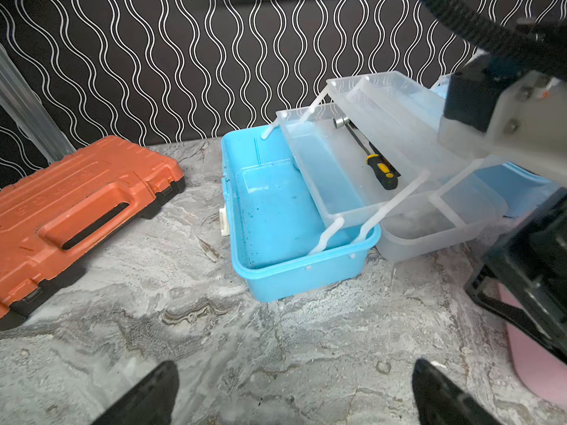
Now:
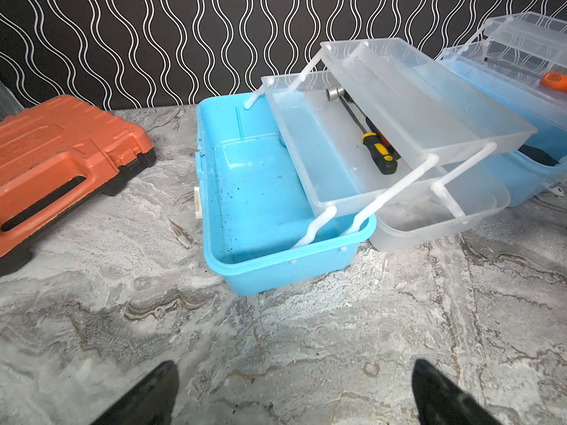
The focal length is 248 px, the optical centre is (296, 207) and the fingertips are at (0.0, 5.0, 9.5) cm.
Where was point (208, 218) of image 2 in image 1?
[234, 233]
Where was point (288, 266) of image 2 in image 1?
[304, 272]
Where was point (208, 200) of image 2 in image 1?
[233, 218]
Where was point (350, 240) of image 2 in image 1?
[358, 247]
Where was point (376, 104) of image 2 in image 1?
[377, 129]
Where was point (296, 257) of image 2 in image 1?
[311, 263]
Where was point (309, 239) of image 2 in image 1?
[321, 247]
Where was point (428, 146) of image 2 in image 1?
[423, 163]
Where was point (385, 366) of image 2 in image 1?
[396, 364]
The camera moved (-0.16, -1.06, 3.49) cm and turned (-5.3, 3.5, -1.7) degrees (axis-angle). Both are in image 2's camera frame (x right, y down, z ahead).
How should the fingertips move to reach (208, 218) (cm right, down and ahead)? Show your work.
In image 1: (234, 233)
Lens distortion: small
Corrected for the turn = (234, 233) rotated by (5.3, -3.5, 1.7) degrees = (218, 208)
Disparity in x = 218 - 208 = 10 px
Pixels from centre = 218 - 296 = -78 px
Depth = (focal length * move right - pixels from centre * move ahead) / disparity = (248 * (-0.16) - (-78) * 3.49) / 10 = (-39.68 - (-272.22)) / 10 = 232.54 / 10 = 23.3 cm
Right of the camera = (x - centre x) * depth / focal length = (208 - 296) * 23.3 / 248 = -8.3 cm
Down from the camera = (y - centre y) * depth / focal length = (218 - 207) * 23.3 / 248 = 1.0 cm
Offset = (right, down, depth) - fingertips = (-8.3, 1.0, 23.3) - (0.0, 5.0, 9.5) = (-8.3, -4.0, 13.8) cm
Is that point where the fingertips would close? no
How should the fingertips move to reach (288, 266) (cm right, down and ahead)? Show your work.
In image 1: (304, 272)
Lens distortion: small
Corrected for the turn = (304, 272) rotated by (5.3, -3.5, 1.7) degrees = (287, 248)
Disparity in y = 248 - 266 = -18 px
Pixels from centre = 248 - 207 = 41 px
Depth = (focal length * move down - pixels from centre * move ahead) / disparity = (248 * (-1.06) - 41 * 3.49) / (-18) = (-262.88 - 143.09) / (-18) = -405.97 / (-18) = 22.6 cm
Right of the camera ≈ -0.7 cm
Down from the camera ≈ 5.1 cm
Offset = (right, down, depth) - fingertips = (-0.7, 5.1, 22.6) - (0.0, 5.0, 9.5) = (-0.7, 0.1, 13.1) cm
Is that point where the fingertips would close? no
